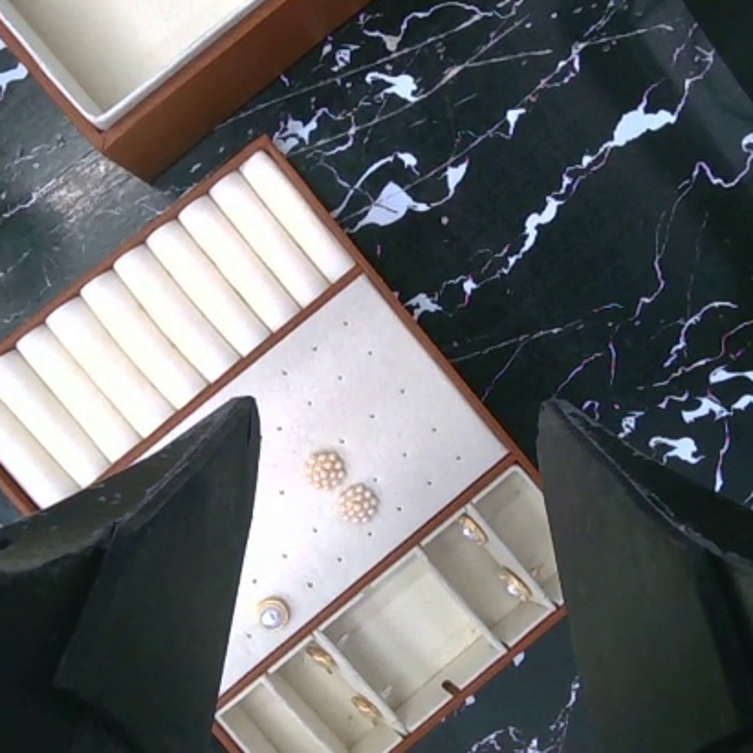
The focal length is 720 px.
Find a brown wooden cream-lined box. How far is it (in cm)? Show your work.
Position in the image: (371, 623)
Edge pixels: (96, 268), (450, 706)
Apparent size = √((450 − 96)² + (706 − 268)²) = 563 px
True size ≈ 21.2 cm
Distance = focal length × true size ÷ apparent size = 720 × 21.2 ÷ 563 = 27.1 cm
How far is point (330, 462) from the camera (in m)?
0.265
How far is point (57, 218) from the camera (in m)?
0.279
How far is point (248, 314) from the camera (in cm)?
26.6
